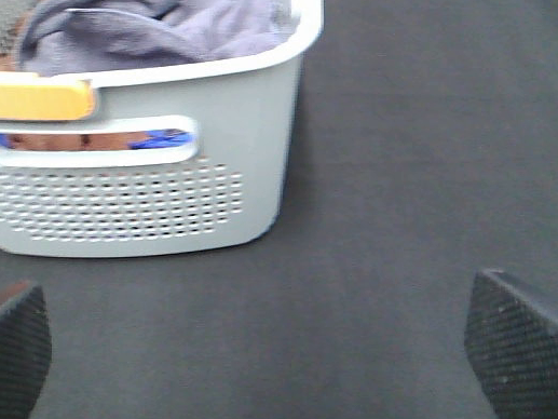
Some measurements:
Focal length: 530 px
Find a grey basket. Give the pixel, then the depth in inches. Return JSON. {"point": [128, 199], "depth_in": 13.4}
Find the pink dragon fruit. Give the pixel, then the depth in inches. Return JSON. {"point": null, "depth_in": null}
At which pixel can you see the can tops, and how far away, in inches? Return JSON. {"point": null, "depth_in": null}
